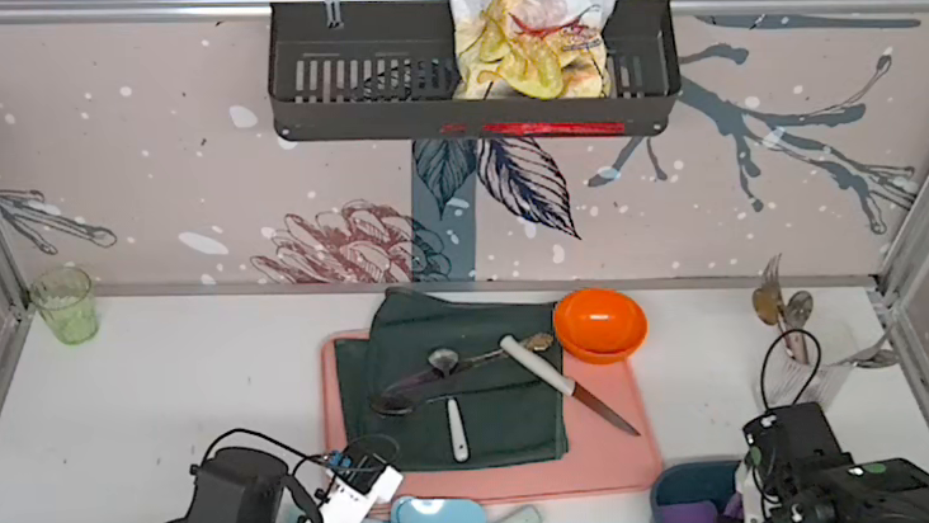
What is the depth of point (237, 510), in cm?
65.8
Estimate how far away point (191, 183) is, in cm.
115.3
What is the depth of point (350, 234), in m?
1.230
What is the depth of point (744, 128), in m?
1.131
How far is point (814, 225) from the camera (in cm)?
122.7
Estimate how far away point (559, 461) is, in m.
1.041
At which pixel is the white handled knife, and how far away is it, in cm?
(514, 349), 114.0 cm
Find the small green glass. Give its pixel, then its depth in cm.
(64, 295), 118.6 cm
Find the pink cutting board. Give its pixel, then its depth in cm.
(613, 444), 106.7 cm
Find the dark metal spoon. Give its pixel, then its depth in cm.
(397, 399), 110.2 cm
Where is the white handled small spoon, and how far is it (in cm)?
(457, 430), 107.1 cm
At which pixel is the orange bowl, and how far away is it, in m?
(589, 324), 1.128 m
